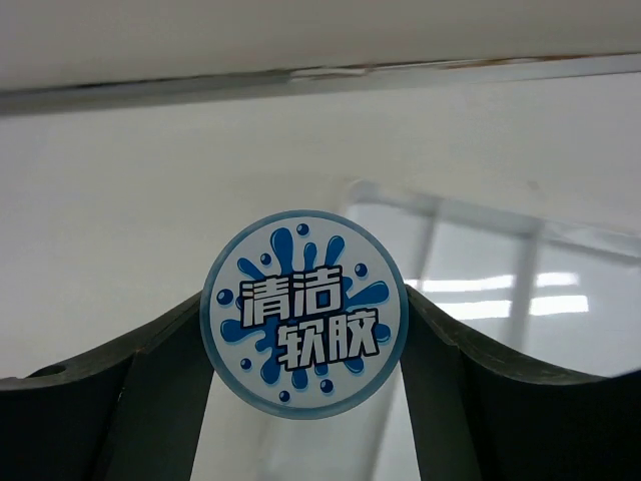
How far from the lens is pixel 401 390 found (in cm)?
30.7

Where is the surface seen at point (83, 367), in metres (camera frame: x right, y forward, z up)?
(-0.046, 0.076, -0.024)

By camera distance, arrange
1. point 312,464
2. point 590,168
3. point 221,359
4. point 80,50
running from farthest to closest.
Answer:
1. point 80,50
2. point 590,168
3. point 312,464
4. point 221,359

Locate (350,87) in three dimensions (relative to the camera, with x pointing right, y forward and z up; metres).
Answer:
(0.030, 0.424, 0.167)

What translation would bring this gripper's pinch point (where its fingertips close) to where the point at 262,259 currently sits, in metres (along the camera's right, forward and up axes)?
(-0.013, -0.029, 0.014)

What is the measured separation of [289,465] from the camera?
30.1 centimetres

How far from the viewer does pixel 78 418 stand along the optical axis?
60 mm

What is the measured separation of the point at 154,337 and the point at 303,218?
0.176 ft

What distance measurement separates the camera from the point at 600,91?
14.81 inches

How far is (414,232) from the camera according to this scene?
35.1 cm

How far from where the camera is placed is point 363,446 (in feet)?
0.986

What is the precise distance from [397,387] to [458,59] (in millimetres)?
340

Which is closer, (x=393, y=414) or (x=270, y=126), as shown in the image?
(x=393, y=414)

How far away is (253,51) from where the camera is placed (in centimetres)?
41.9

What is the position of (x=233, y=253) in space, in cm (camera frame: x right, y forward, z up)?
(-2.7, 12.0, -0.3)

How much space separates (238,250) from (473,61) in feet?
1.317

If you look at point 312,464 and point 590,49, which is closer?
point 312,464

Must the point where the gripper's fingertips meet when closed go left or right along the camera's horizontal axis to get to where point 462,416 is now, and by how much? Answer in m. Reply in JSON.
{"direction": "right", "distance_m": 0.033}

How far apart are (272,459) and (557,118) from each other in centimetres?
39.4

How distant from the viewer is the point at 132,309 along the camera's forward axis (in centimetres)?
36.9

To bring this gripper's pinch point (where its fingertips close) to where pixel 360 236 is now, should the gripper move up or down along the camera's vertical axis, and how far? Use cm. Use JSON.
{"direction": "up", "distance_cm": 2.1}

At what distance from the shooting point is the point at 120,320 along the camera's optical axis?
367 millimetres

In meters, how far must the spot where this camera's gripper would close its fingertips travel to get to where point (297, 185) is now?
0.252

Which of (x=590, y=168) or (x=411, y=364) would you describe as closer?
(x=411, y=364)

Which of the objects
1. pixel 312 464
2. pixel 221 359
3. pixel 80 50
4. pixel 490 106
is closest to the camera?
pixel 221 359

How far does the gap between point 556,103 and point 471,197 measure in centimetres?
13.2
